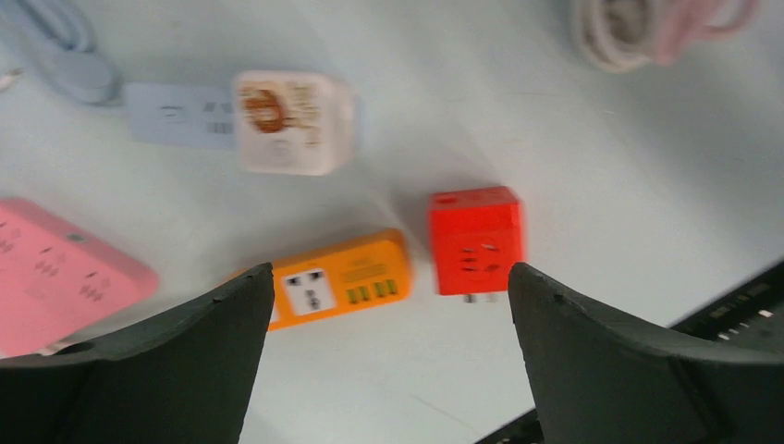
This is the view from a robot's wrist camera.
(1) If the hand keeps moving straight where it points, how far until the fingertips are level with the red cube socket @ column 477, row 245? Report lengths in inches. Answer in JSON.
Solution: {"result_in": 3}
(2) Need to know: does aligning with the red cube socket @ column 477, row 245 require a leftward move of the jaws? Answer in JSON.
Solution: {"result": false}
